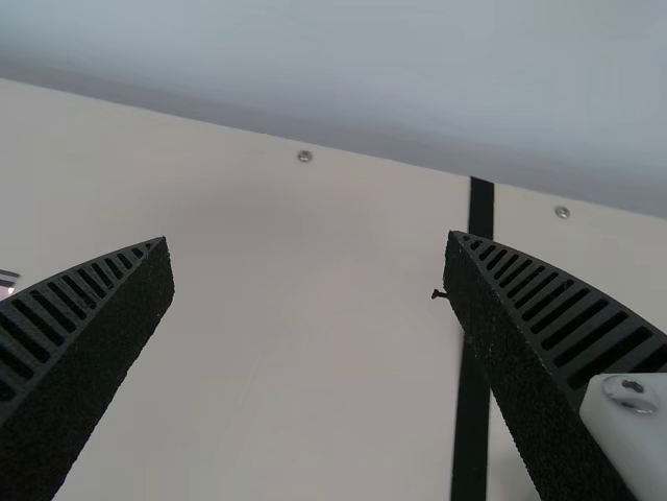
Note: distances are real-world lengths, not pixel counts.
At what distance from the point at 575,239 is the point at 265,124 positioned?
0.345m

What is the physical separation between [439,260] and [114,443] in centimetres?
27.9

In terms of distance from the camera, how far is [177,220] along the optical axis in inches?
13.94

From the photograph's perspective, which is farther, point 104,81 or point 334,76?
point 104,81

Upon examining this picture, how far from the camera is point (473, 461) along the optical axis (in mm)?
281

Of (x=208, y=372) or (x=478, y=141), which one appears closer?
(x=208, y=372)

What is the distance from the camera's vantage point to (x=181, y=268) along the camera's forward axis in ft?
1.091

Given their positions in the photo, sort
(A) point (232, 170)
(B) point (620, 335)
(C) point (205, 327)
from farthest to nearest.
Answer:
1. (A) point (232, 170)
2. (C) point (205, 327)
3. (B) point (620, 335)

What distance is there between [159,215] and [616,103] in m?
0.423

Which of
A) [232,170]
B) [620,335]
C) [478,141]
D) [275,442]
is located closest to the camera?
[620,335]

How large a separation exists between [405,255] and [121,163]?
0.903ft

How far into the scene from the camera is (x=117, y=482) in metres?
0.257

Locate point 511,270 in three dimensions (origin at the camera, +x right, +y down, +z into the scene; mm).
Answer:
(41, 5, 96)

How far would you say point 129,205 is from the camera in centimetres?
35.8

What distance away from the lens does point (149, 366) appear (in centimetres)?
29.3

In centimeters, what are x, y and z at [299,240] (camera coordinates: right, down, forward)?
(-3.0, -0.8, 35.4)

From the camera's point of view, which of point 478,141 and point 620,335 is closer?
point 620,335

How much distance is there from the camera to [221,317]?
315 mm

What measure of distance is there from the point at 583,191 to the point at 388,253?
26.6 centimetres

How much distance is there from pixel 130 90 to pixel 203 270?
0.273m

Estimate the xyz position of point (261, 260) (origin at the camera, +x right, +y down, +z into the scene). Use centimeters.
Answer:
(-6.1, 0.9, 34.2)

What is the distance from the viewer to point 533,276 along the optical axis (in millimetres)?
93

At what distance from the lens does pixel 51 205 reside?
35.1 centimetres
